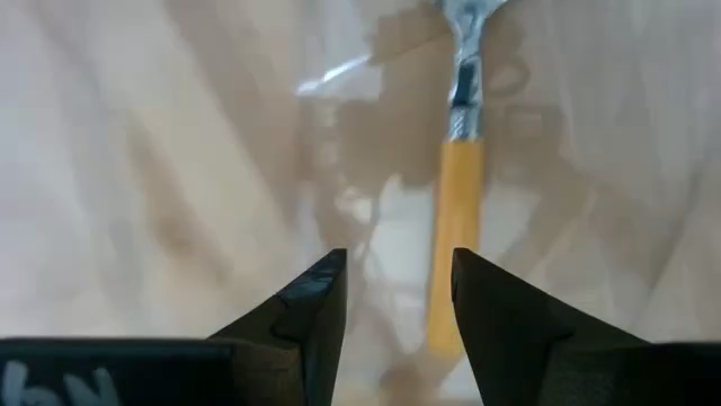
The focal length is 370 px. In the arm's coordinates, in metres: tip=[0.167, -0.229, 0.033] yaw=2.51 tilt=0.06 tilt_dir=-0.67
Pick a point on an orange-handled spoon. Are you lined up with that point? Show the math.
Orange-handled spoon: pixel (461, 227)
Where the gripper would land: (395, 217)
Error right in the image: about 0.024 m
Error up in the image: about 0.001 m
Image right, in the arm's axes = (cos(yaw), sin(yaw)) = (cos(2.51), sin(2.51)) = (-0.807, 0.590)
Image up, in the arm's axes = (-sin(yaw), cos(yaw)) = (-0.590, -0.807)
Move = error right * image right + error up * image up = 0.024 * (-0.807, 0.590) + 0.001 * (-0.590, -0.807) = (-0.020, 0.013) m
New position = tip + move = (0.167, -0.229) + (-0.020, 0.013) = (0.147, -0.216) m
Length of the move = sqrt((-0.020)^2 + 0.013^2) = 0.024 m
Lined up (within 0.02 m)? 0.024 >= 0.02, so no
